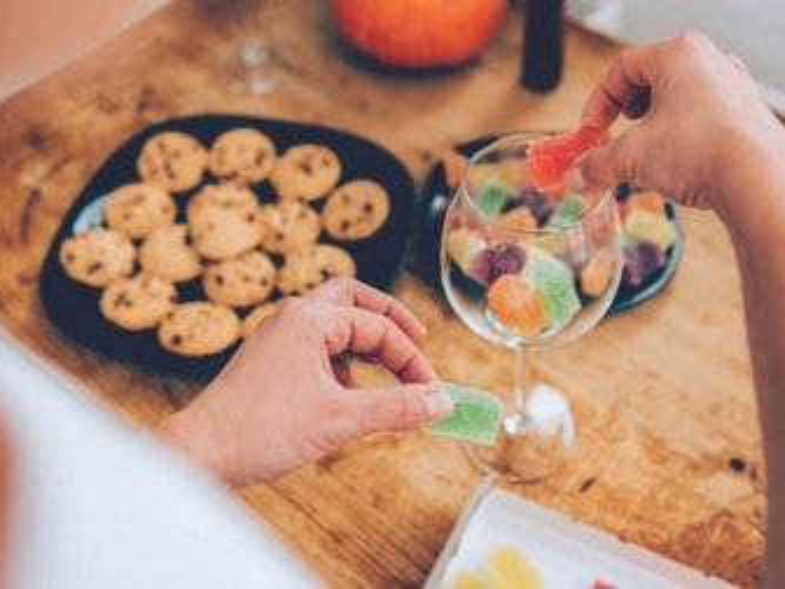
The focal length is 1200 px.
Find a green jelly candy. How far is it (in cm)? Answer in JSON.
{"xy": [470, 414], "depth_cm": 61.9}
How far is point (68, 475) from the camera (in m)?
0.361
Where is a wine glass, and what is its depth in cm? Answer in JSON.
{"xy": [526, 290], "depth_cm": 62.3}
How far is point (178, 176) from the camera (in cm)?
87.3
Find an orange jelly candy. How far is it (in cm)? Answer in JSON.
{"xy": [517, 305], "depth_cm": 63.0}
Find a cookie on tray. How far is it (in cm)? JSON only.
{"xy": [199, 328], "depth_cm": 77.1}
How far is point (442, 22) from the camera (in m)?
0.933
